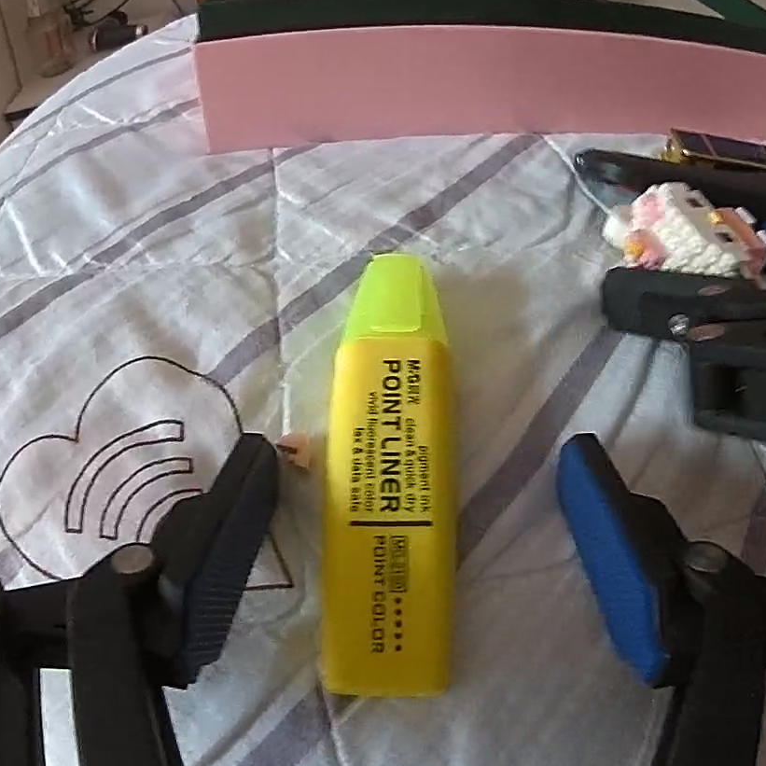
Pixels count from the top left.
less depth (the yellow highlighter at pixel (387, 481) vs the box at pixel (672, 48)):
The yellow highlighter.
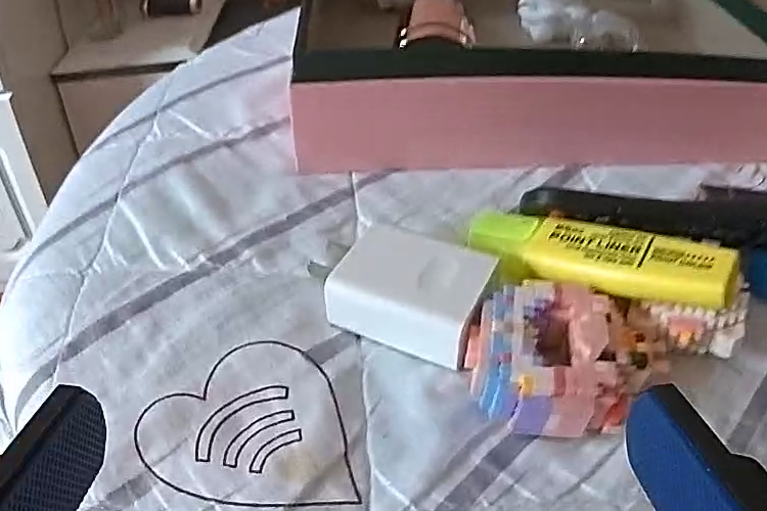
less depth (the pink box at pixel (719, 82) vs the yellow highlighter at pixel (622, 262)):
The yellow highlighter.
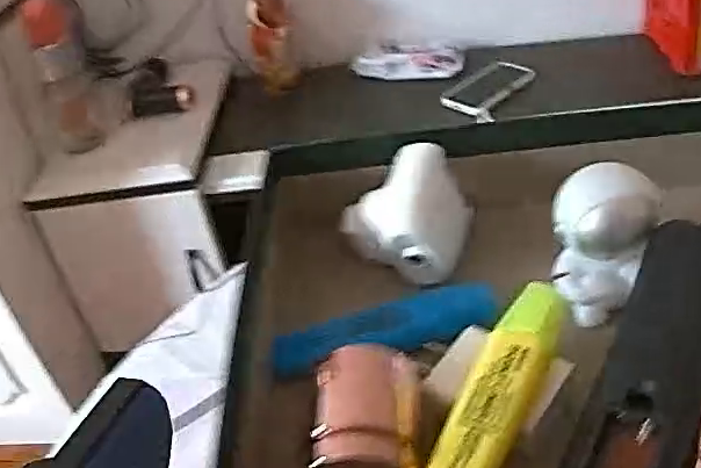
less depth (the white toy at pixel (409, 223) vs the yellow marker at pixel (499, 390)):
The yellow marker.
